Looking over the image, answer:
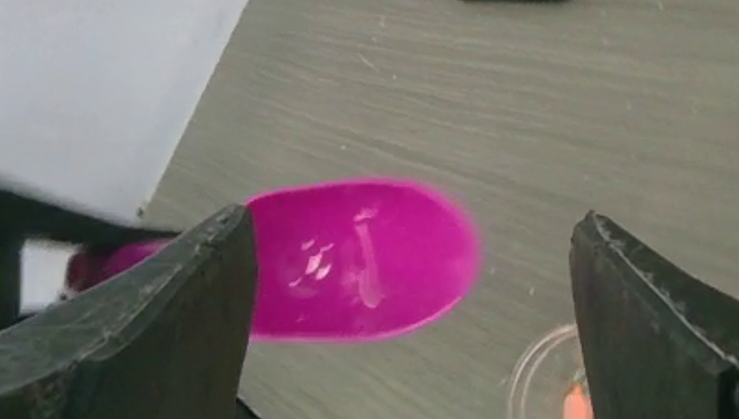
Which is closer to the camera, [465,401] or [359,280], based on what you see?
[359,280]

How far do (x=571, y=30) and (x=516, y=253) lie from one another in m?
0.161

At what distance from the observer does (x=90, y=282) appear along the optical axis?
1.183ft

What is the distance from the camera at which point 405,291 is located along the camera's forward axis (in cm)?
27.3

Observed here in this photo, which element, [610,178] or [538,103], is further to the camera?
[538,103]

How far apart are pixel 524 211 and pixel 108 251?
26.5 centimetres

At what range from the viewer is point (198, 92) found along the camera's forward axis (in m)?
0.899

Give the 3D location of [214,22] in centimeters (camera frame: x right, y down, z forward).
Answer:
(-18.2, -22.2, 93.8)

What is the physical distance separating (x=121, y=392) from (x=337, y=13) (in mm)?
685

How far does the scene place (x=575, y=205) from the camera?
48.9 centimetres

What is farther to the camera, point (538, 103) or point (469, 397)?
point (538, 103)

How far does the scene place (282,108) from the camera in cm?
75.5

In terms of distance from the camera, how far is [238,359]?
141 millimetres

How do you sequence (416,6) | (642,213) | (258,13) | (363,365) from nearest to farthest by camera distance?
(642,213) < (363,365) < (416,6) < (258,13)

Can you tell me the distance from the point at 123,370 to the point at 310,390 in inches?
20.84

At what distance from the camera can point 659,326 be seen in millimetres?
92

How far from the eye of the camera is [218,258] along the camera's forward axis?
0.410 ft

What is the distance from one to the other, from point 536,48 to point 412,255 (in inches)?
12.84

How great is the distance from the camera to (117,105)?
2.962 ft

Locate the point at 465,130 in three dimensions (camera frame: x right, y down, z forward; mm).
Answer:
(71, -58, 576)

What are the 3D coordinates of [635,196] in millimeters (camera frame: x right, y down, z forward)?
(159, -8, 462)

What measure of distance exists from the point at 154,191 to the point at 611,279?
2.633ft

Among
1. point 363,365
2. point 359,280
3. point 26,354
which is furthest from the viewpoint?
point 363,365
